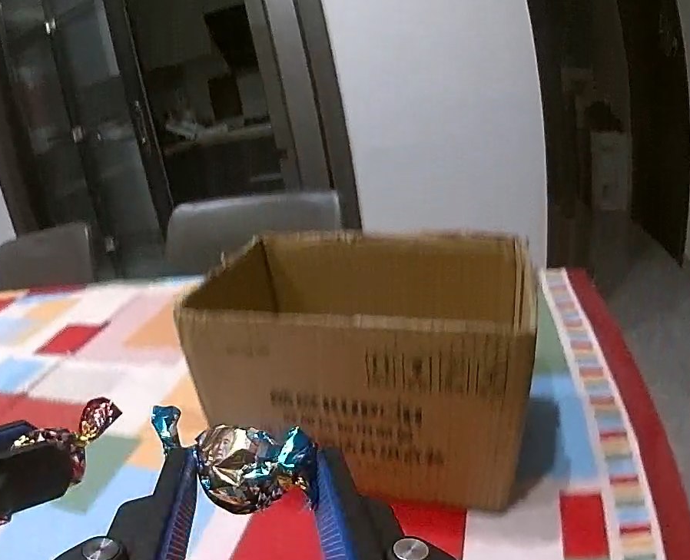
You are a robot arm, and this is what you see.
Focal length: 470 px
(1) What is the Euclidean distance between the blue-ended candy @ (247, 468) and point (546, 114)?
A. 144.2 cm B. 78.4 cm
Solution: A
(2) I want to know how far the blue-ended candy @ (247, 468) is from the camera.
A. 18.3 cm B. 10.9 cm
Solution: B
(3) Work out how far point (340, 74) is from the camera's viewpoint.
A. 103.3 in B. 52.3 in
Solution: B
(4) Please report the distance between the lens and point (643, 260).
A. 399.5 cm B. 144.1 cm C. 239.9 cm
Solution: C
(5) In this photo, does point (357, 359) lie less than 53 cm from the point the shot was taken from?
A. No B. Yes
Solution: B
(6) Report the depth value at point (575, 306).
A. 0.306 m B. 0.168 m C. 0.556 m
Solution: C
